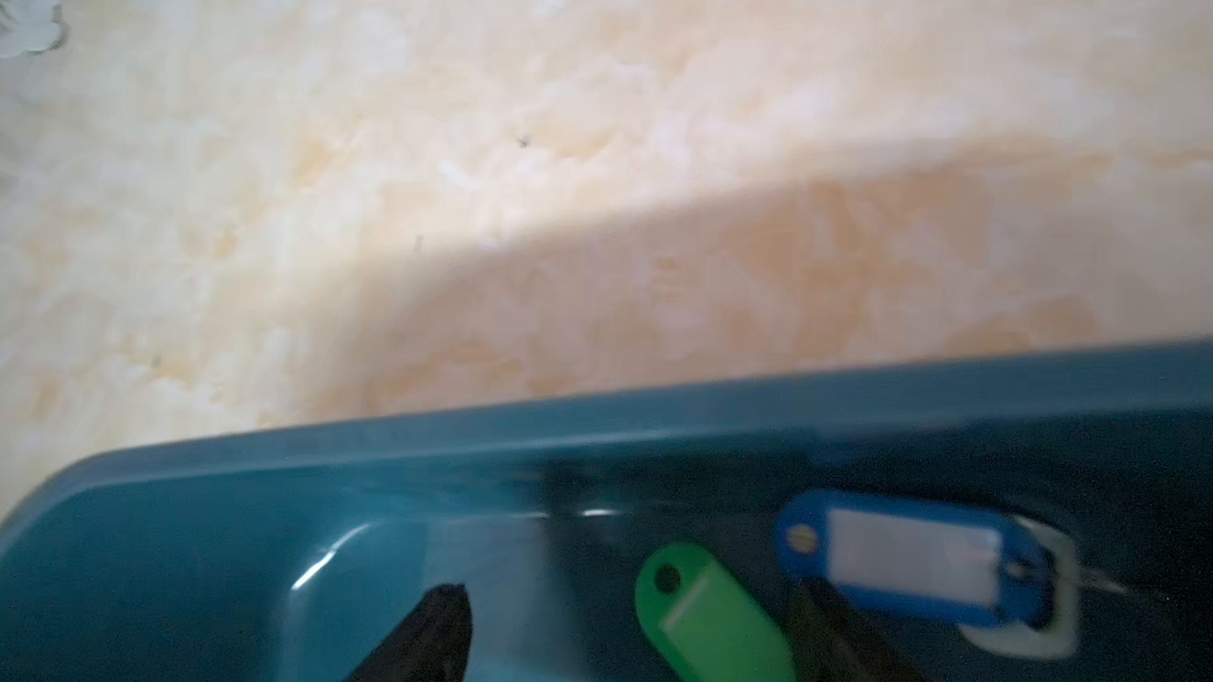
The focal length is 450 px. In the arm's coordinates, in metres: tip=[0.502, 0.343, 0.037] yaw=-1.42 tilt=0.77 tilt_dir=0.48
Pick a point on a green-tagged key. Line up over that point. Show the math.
Green-tagged key: pixel (707, 626)
Going straight down, the gripper lands at: (634, 612)
Gap right in the picture ≈ 0.016 m
Gap up in the picture ≈ -0.001 m
Picture right, in the arm's axes = (cos(yaw), sin(yaw)) = (cos(-1.42), sin(-1.42)) = (0.150, -0.989)
Picture up, in the arm's axes = (-sin(yaw), cos(yaw)) = (0.989, 0.150)
Move = gap right * picture right + gap up * picture up = 0.016 * (0.150, -0.989) + (-0.001) * (0.989, 0.150) = (0.001, -0.016) m
Goal = tip + move = (0.502, 0.343) + (0.001, -0.016) = (0.503, 0.327) m
Distance to move = sqrt(0.001^2 + (-0.016)^2) = 0.016 m
Lined up to begin with (within 0.02 m)? 0.016 < 0.02, so yes
